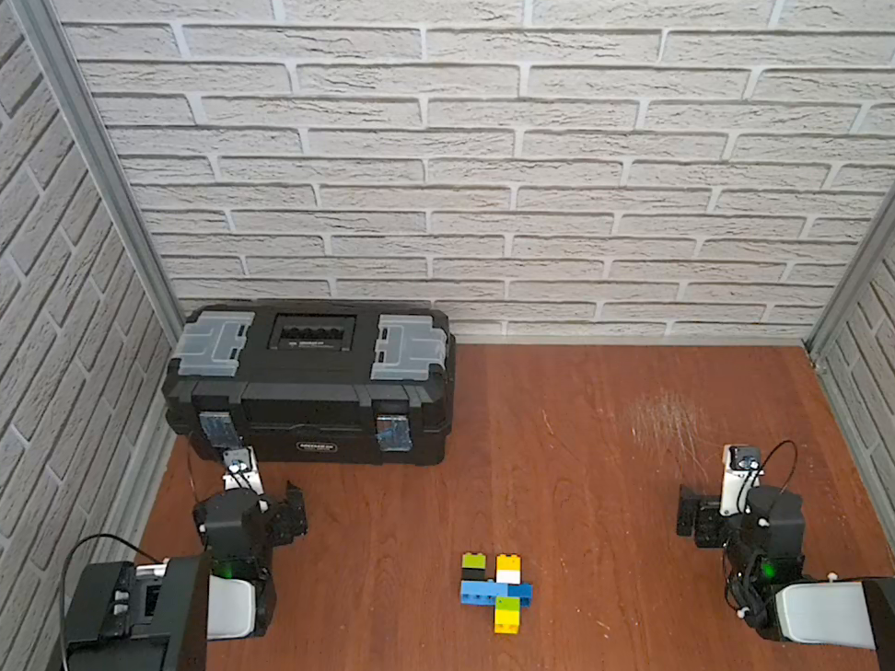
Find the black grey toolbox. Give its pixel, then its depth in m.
(247, 382), 0.921 m
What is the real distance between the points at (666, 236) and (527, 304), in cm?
26.5
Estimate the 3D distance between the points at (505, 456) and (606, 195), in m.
0.44
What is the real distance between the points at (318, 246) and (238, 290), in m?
0.18
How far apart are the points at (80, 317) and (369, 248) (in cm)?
44.6
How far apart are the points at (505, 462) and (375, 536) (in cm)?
23.6
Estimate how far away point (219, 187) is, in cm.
102.8
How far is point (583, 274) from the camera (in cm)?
116.5
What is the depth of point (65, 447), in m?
0.92
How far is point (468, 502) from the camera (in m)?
1.02
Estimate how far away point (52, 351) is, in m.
0.88
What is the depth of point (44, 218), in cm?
86.0
